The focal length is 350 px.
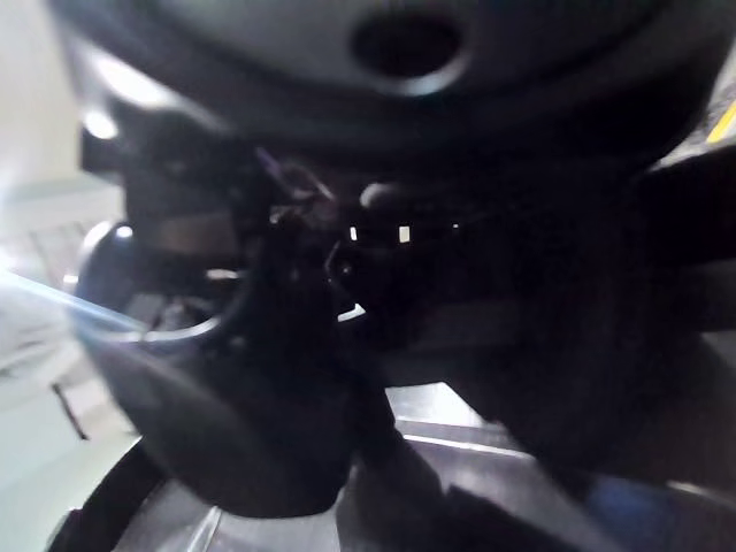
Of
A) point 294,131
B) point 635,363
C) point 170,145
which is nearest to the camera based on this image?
point 170,145

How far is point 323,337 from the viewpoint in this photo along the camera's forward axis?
0.220 feet

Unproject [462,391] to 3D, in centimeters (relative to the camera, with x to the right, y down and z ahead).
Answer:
(2.0, 2.5, 7.9)

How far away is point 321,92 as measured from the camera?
0.217 ft

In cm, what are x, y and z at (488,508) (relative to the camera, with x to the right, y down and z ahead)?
(3.1, 6.3, 9.6)

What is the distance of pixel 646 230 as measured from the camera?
0.068 m

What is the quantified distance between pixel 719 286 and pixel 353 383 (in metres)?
0.078

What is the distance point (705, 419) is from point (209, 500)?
116 mm

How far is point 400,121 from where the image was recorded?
0.062 meters

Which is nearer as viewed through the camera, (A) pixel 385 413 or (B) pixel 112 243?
(B) pixel 112 243

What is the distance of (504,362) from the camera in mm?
82

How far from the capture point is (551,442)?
112 mm

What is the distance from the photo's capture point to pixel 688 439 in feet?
0.296

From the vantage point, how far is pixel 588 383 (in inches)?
4.12

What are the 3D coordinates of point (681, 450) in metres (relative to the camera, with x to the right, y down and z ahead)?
(0.081, 0.044, 0.091)

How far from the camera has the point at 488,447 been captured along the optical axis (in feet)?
0.350

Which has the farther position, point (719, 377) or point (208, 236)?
point (719, 377)

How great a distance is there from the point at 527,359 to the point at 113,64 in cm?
9.5

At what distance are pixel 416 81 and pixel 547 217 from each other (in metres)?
0.035

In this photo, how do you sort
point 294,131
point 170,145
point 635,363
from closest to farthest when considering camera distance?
point 170,145 → point 294,131 → point 635,363

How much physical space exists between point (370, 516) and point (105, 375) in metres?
0.069

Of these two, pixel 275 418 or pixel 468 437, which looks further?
pixel 468 437

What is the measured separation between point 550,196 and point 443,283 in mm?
27
